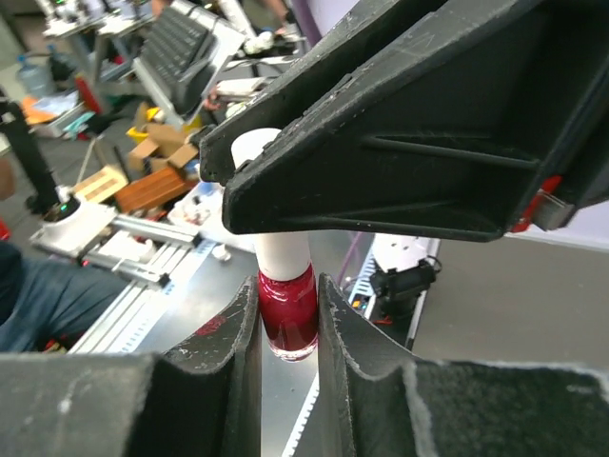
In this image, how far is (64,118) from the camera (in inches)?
129.10

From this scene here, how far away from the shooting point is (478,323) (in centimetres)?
62.2

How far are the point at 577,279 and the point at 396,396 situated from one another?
0.773 metres

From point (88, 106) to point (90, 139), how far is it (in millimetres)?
502

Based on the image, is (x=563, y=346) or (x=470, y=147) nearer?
(x=470, y=147)

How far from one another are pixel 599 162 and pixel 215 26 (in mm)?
683

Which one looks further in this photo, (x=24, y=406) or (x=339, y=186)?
(x=339, y=186)

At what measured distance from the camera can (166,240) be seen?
0.873m

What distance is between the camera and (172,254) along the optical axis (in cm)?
85.6

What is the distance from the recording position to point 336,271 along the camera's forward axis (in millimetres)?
750

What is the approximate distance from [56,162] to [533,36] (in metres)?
3.554

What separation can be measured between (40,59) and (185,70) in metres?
3.854

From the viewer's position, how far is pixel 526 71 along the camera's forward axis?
0.090 meters

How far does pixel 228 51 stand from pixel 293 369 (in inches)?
20.99

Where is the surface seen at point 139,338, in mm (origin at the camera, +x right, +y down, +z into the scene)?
(-315, 204, 707)

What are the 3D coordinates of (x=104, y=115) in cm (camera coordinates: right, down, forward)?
(-182.4, -105.7, 336.8)

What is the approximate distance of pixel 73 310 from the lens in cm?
81.0

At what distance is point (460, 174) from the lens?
104 mm

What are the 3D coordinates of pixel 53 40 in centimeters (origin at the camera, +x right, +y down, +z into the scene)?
(-222.3, -169.5, 327.0)

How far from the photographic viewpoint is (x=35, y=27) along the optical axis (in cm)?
358.8

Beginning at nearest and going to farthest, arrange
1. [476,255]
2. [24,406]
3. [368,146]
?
[24,406], [368,146], [476,255]

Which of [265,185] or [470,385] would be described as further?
[265,185]

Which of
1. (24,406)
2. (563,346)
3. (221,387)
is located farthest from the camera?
(563,346)
